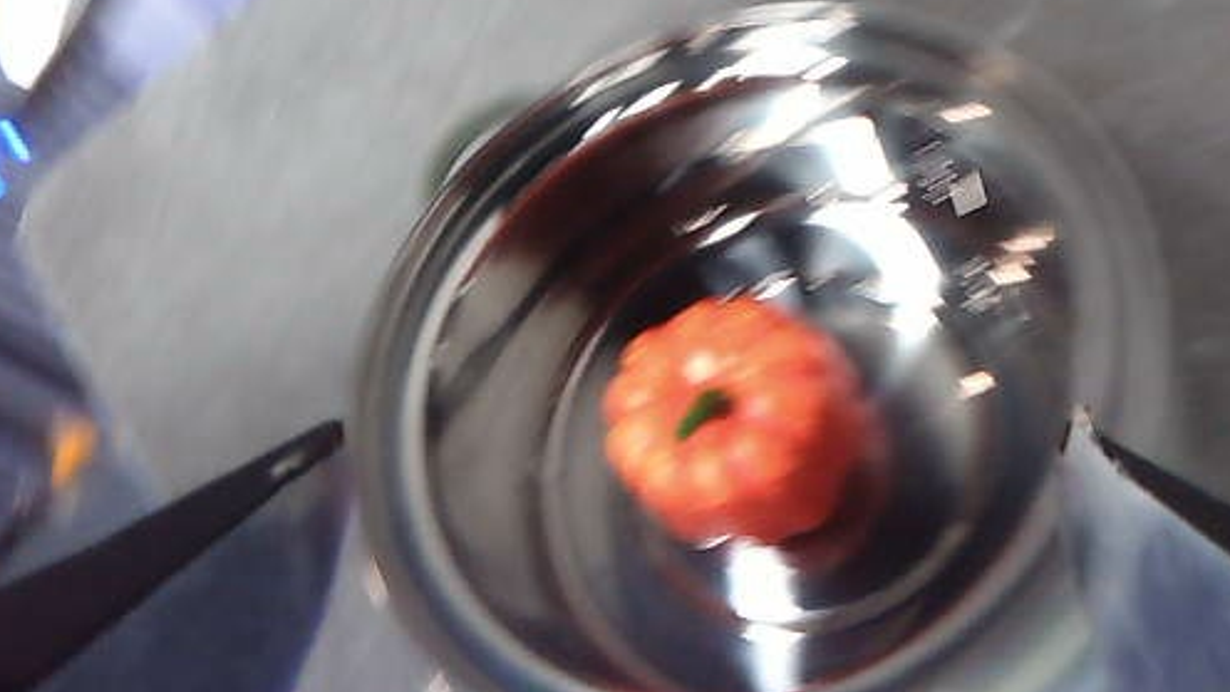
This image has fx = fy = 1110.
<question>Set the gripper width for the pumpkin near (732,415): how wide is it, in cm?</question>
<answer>7.8 cm.</answer>
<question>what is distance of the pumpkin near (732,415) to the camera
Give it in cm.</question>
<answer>33.3 cm.</answer>
